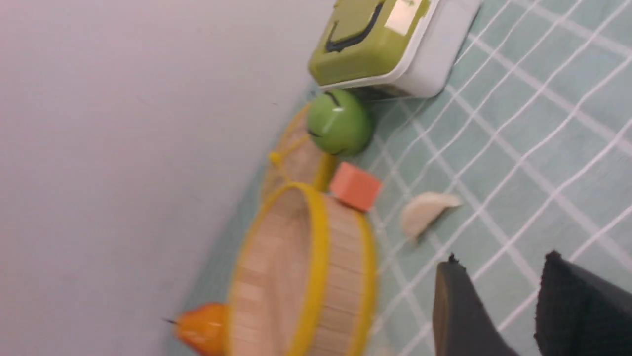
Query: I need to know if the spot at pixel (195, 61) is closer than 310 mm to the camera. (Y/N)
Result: N.
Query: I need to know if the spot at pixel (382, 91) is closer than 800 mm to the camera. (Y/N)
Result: Y.
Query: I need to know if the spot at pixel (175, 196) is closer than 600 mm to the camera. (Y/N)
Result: N.
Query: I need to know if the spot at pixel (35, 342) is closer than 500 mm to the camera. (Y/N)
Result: N.
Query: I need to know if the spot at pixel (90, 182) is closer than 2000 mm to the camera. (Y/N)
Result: Y.
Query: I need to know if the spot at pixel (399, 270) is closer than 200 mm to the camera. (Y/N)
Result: N.
